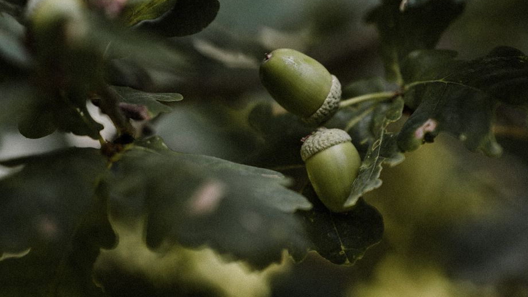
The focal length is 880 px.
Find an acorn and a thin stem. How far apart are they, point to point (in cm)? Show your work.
Acorn: pixel (301, 85), depth ≈ 25.2 cm
Thin stem: pixel (369, 97), depth ≈ 27.1 cm
Gap across the image ≈ 2.2 cm
Depth gap = 27.1 - 25.2 = 1.9 cm
Distance = √(gap across the image² + depth gap²) = √(2.2² + 1.9²) = 2.9 cm
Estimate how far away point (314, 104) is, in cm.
25.6
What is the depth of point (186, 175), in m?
0.209
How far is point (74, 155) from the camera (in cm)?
23.9
